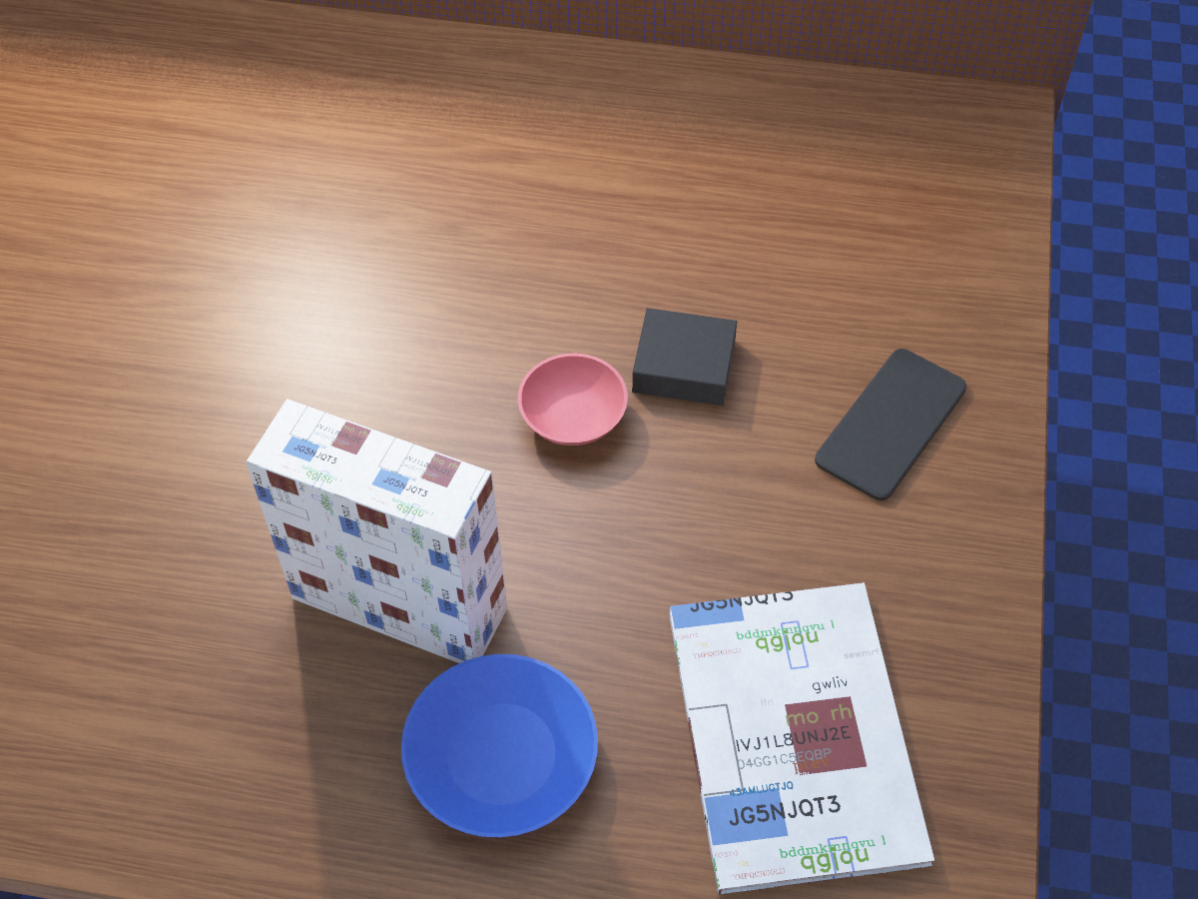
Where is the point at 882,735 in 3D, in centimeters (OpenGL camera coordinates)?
(21.3, -21.5, -122.7)

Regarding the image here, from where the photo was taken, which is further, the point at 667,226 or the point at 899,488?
the point at 667,226

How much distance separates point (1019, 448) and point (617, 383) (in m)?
0.346

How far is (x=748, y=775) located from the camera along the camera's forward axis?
1.210m

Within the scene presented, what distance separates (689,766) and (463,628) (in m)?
0.199

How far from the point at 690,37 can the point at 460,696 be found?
751mm

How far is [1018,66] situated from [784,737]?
2.482ft

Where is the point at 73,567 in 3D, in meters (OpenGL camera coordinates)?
(-0.427, -0.096, -1.328)

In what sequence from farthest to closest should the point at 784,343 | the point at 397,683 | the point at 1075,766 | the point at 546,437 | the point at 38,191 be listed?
the point at 1075,766 → the point at 38,191 → the point at 784,343 → the point at 546,437 → the point at 397,683

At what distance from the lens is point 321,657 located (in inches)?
50.42

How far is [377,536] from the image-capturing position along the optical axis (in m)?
1.153

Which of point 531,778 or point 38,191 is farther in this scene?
point 38,191

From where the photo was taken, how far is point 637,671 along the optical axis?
50.07 inches

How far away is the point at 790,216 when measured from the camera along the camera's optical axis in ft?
5.026

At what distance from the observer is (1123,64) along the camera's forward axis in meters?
2.621

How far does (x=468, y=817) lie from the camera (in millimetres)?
1191

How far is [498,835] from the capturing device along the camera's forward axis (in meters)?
1.174
